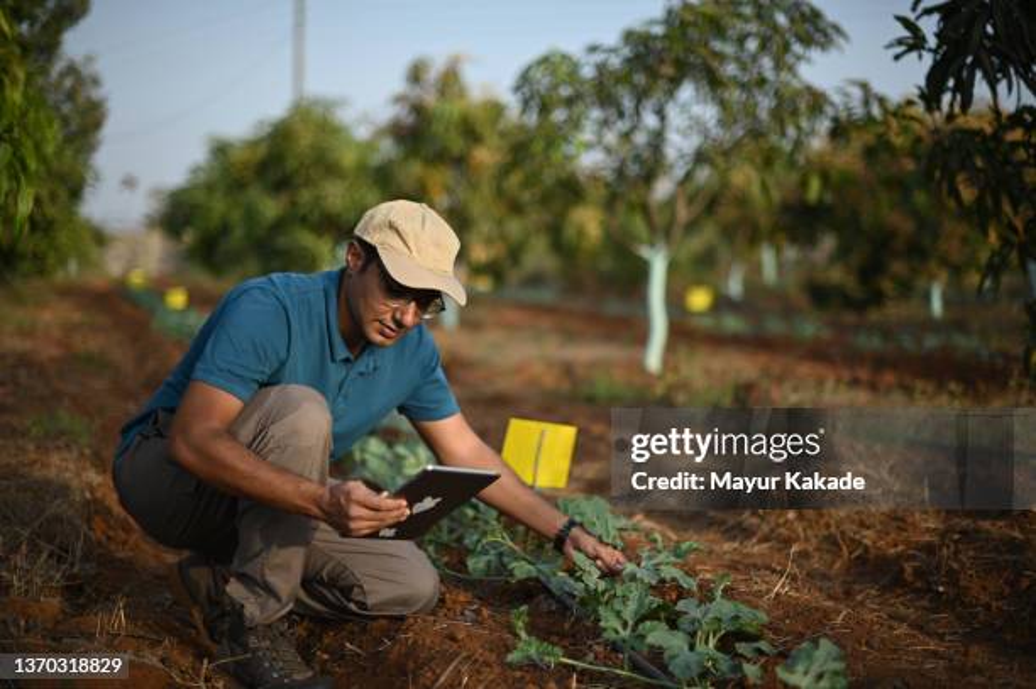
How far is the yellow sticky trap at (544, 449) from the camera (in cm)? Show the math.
Endpoints: (500, 451), (574, 451)
Real size: about 29.9 cm
Size in pixels = 574 - 500 = 74 px
Focal length: about 890 px
Distance = focal length * real size / size in pixels = 890 * 29.9 / 74 = 359.6 cm
